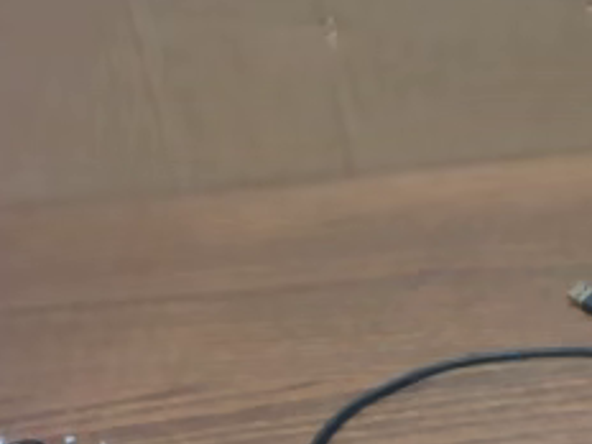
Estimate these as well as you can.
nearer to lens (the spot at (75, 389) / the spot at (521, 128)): spot at (75, 389)
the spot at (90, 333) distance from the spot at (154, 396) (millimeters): 93
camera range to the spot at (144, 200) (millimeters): 712
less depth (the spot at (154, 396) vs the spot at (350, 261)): spot at (154, 396)
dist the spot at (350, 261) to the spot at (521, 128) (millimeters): 177
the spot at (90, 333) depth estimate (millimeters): 538
